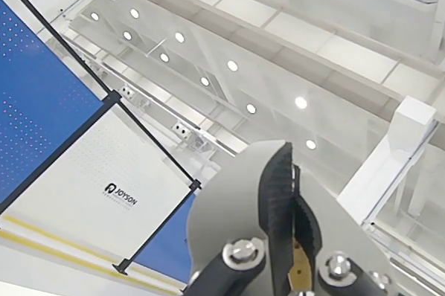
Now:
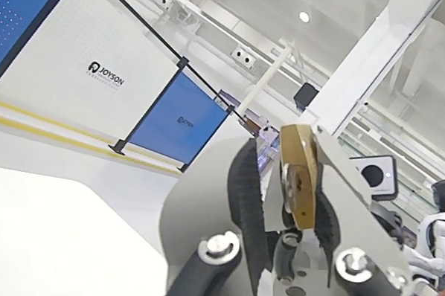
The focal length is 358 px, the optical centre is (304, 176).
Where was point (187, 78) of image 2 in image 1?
[198, 199]
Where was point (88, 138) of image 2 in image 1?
[94, 257]
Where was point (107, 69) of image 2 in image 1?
[122, 190]
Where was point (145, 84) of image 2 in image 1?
[157, 204]
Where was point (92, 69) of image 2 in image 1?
[108, 190]
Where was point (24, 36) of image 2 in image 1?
[50, 159]
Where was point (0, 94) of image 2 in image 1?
[15, 211]
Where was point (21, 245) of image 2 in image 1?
out of view
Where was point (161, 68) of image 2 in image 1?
[174, 189]
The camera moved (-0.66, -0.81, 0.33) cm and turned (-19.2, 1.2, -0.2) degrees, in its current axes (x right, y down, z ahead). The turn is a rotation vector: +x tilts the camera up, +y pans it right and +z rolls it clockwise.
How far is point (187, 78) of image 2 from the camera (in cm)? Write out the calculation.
In image 1: (198, 199)
Lens distortion: small
Without the rotation = (198, 199) rotated by (19.2, -1.2, 0.2) degrees = (186, 76)
Shift in y = 76 − 78 = -2 px, too small to triangulate
Estimated depth ≈ 374.8 cm
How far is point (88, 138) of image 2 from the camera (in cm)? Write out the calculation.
In image 1: (94, 257)
Lens distortion: too large to triangulate
Estimated depth ≈ 315.0 cm
